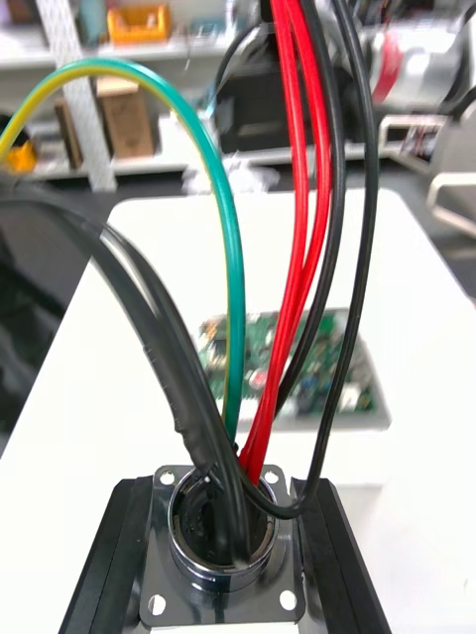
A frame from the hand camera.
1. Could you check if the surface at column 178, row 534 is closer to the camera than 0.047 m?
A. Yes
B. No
B
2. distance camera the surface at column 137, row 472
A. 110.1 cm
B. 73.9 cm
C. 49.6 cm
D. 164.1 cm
C
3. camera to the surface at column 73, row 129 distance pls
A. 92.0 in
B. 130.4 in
A
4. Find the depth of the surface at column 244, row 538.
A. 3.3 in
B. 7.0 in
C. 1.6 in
A
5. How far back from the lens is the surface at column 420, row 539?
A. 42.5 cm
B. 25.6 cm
A
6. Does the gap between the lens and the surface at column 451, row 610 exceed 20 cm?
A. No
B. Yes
B
